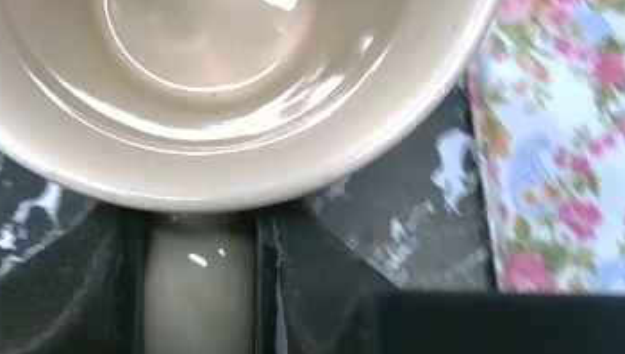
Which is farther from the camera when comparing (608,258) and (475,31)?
(608,258)

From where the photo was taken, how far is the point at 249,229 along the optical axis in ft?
0.40

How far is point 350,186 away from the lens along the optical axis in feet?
1.29

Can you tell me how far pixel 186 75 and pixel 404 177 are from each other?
0.26 m

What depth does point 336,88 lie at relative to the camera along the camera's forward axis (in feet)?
0.43

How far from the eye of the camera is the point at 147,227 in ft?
0.40

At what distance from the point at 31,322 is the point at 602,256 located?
1.152 ft

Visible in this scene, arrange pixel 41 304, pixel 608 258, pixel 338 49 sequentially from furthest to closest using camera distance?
pixel 608 258
pixel 338 49
pixel 41 304

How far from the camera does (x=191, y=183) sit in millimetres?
106

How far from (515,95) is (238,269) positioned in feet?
0.99

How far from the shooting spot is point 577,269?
38.4cm

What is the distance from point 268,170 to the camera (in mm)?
107

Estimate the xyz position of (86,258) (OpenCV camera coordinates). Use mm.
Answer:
(-28, 10, 95)

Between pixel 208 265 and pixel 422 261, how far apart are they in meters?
0.28

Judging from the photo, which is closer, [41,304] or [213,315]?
[41,304]

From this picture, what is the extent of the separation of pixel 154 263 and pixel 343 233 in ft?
0.90

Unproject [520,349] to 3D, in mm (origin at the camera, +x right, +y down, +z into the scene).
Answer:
(9, 7, 34)

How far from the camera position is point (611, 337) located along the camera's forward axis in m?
0.04

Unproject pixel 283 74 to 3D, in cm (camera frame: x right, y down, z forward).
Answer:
(-0.6, -2.0, 14.8)

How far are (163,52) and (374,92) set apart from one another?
49mm

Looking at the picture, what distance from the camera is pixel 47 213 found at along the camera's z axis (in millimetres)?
394

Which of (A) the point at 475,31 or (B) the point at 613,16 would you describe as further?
(B) the point at 613,16

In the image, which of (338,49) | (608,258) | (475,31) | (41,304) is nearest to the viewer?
(41,304)
